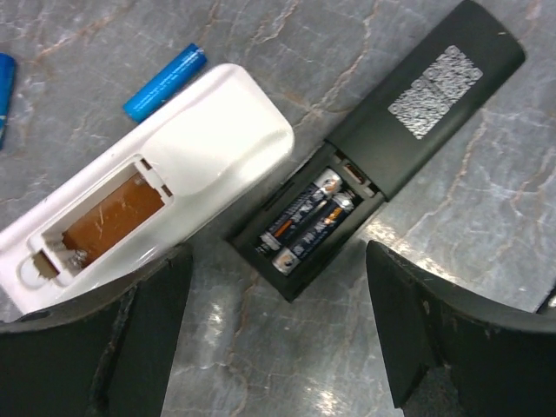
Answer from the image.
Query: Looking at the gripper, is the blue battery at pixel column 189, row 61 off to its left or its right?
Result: left
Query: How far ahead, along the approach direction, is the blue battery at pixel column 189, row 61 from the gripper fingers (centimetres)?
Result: about 6.3 centimeters
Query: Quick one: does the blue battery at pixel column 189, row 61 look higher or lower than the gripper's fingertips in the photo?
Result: higher
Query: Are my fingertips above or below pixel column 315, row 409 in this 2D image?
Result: above
